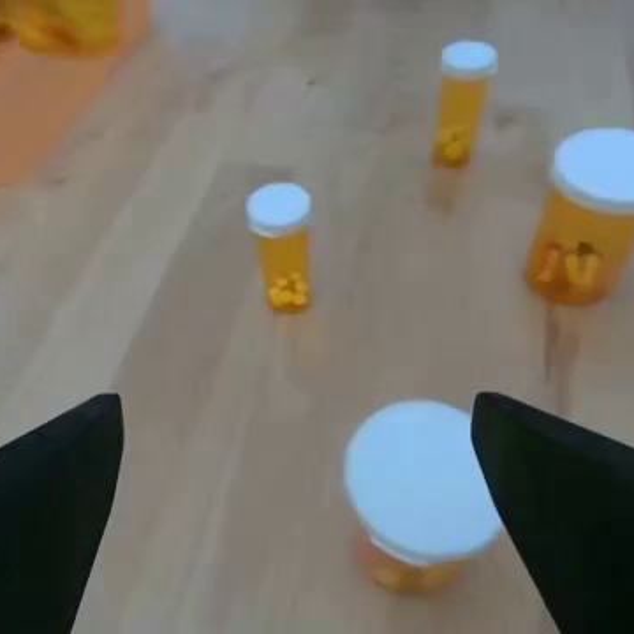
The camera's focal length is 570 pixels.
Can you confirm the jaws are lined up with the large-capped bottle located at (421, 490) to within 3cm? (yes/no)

No.

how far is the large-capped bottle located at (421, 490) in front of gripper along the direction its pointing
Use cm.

3.2cm.

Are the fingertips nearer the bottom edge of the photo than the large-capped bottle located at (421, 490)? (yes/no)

No.

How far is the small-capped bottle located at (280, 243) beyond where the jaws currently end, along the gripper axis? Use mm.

140mm.

